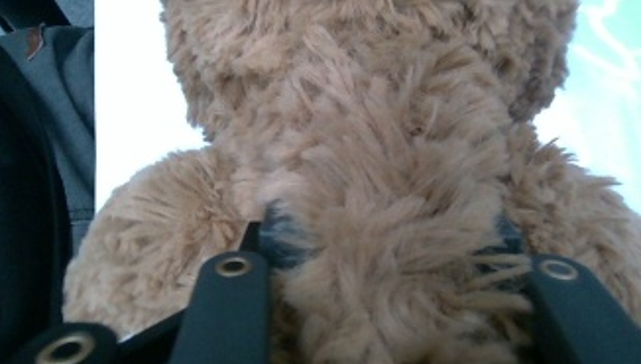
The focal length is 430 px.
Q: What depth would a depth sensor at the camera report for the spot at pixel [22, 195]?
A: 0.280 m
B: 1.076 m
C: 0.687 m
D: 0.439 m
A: A
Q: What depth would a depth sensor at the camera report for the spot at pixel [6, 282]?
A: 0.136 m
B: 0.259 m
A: B
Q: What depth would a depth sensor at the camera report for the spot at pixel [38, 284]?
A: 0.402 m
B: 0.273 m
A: B
